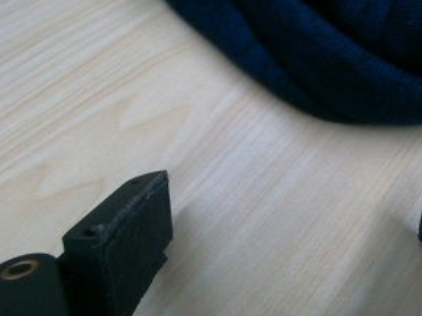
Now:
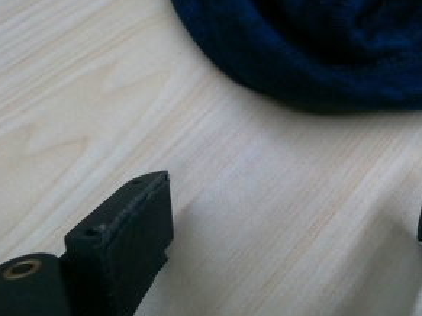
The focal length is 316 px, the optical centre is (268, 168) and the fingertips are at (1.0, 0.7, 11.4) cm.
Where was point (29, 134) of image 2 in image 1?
[42, 175]
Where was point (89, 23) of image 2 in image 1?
[105, 56]
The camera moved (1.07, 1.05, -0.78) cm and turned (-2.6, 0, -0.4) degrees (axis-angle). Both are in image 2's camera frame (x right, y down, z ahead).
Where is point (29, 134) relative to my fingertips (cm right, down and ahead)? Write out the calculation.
Match in image 1: (42, 175)
Lens distortion: small
With the camera's turn undone = (42, 175) rotated by (2.6, 0, 0.4) degrees = (42, 159)
Parallax in y = 159 - 134 = 25 px
Pixels from centre = 159 - 168 = -9 px
Depth = (focal length · move down - pixels from centre · move ahead) / parallax = (316 · 1.05 - (-9) · (-0.78)) / 25 = (331.8 - 7.02) / 25 = 324.78 / 25 = 13.0 cm
Right of the camera = (x - centre x) · depth / focal length = (29 - 268) · 13.0 / 316 = -9.8 cm
Down from the camera = (y - centre y) · depth / focal length = (134 - 168) · 13.0 / 316 = -1.4 cm
Offset = (right, down, depth) - fingertips = (-9.8, -1.4, 13.0) - (1.0, 0.7, 11.4) = (-10.8, -2.1, 1.6) cm
Is that point where the fingertips would close? no
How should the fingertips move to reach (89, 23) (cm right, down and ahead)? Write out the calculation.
Match in image 1: (105, 56)
Lens distortion: small
With the camera's turn undone = (105, 56) rotated by (2.6, 0, 0.4) degrees = (103, 38)
Parallax in y = 38 - 23 = 15 px
Pixels from centre = 38 - 168 = -130 px
Depth = (focal length · move down - pixels from centre · move ahead) / parallax = (316 · 1.05 - (-130) · (-0.78)) / 15 = (331.8 - 101.4) / 15 = 230.4 / 15 = 15.4 cm
Right of the camera = (x - centre x) · depth / focal length = (89 - 268) · 15.4 / 316 = -8.7 cm
Down from the camera = (y - centre y) · depth / focal length = (23 - 168) · 15.4 / 316 = -7.1 cm
Offset = (right, down, depth) - fingertips = (-8.7, -7.1, 15.4) - (1.0, 0.7, 11.4) = (-9.7, -7.8, 4.0) cm
Is that point where the fingertips would close? no
